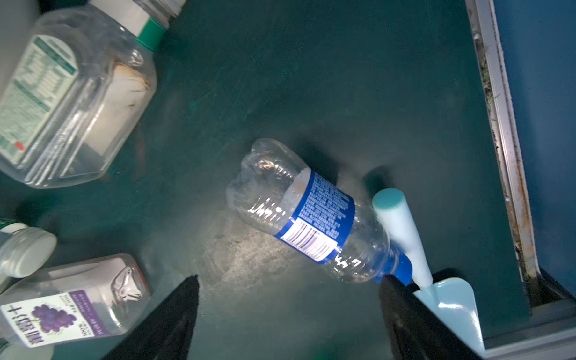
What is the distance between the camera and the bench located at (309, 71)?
Roughly 16.7 cm from the viewpoint.
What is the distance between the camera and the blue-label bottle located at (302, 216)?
Roughly 14.4 cm from the viewpoint.
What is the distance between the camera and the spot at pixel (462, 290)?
Roughly 21.6 cm from the viewpoint.
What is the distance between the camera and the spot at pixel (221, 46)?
Roughly 16.4 cm from the viewpoint.
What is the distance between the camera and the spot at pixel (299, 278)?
Roughly 23.3 cm from the viewpoint.
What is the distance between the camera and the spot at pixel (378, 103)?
Roughly 17.3 cm from the viewpoint.
